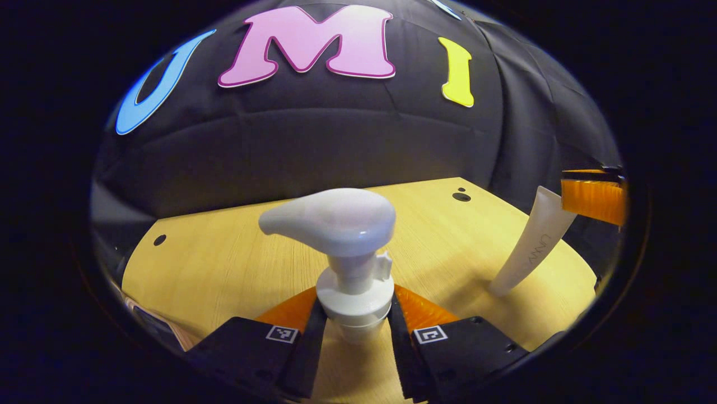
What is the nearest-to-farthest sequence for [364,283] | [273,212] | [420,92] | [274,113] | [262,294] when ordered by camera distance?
[273,212]
[364,283]
[262,294]
[274,113]
[420,92]

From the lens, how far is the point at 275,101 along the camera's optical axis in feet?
0.872

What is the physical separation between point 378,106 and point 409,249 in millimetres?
340

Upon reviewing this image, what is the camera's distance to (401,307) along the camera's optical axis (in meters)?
0.099

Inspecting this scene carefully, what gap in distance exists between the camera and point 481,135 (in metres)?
0.505

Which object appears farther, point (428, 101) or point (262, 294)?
point (428, 101)

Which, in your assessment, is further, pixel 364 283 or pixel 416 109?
pixel 416 109

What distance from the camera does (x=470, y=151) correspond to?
531mm

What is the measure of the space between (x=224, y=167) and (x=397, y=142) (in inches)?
16.48

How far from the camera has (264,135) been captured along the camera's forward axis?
0.302 m

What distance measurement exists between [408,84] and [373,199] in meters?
0.419

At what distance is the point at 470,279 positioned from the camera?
221mm

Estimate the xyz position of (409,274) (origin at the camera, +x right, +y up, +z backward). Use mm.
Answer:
(69, -113, -241)

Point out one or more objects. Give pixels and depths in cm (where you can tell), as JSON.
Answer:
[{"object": "pale wooden table", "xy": [223, 264], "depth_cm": 23.0}, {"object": "white tube", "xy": [532, 247]}, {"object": "white pump bottle", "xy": [349, 280], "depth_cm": 8.1}]

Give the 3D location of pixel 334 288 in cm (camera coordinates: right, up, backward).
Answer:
(-1.7, -5.5, -9.6)

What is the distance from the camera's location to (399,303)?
4.14 inches

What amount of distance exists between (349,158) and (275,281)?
32.7 centimetres

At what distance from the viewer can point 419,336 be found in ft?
0.195
